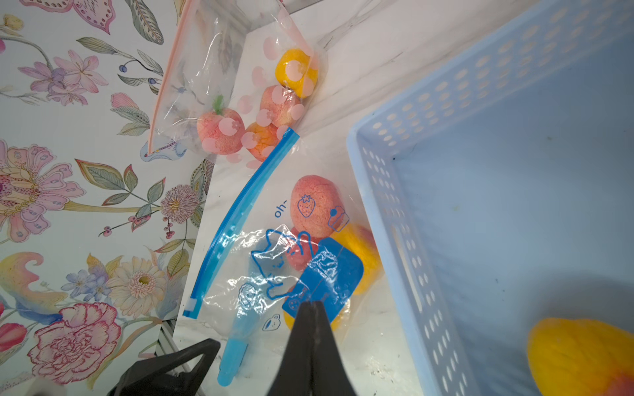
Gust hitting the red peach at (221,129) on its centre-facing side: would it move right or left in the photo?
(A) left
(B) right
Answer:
(A) left
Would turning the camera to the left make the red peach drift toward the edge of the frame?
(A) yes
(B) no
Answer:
(B) no
